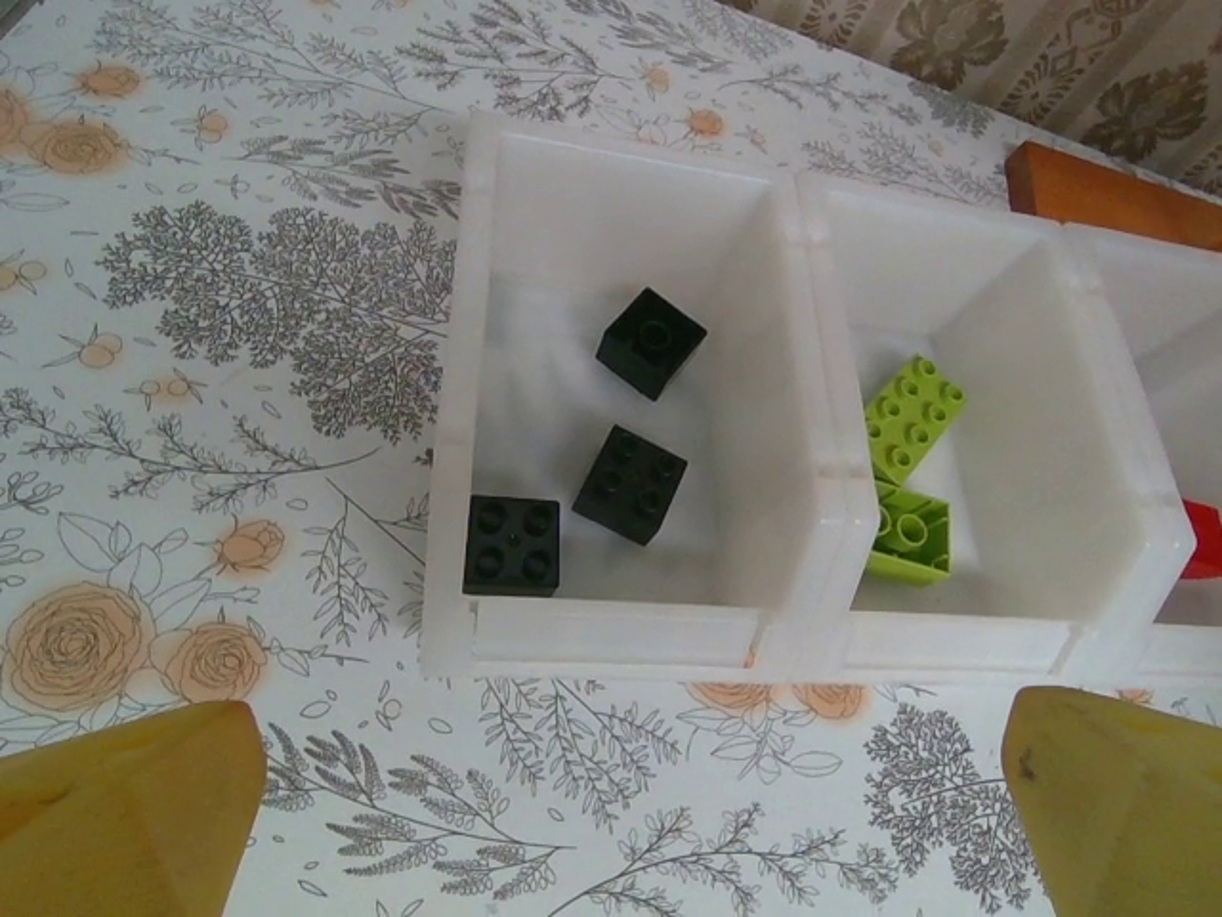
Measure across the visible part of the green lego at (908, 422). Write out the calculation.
Actual size ≈ 3.1 cm
Endpoints: (874, 396), (933, 442)
Size in the image = √((933 − 874)² + (442 − 396)²) = 75 px
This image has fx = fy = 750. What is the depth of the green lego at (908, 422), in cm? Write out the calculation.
Depth = focal length × actual size ÷ size in the image = 750 × 3.1 ÷ 75 = 31.0 cm
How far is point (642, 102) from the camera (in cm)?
39.1
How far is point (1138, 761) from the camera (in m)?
0.071
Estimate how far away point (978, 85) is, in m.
0.472
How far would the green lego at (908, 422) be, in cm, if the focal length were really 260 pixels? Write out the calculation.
Depth = focal length × actual size ÷ size in the image = 260 × 3.1 ÷ 75 = 10.7 cm
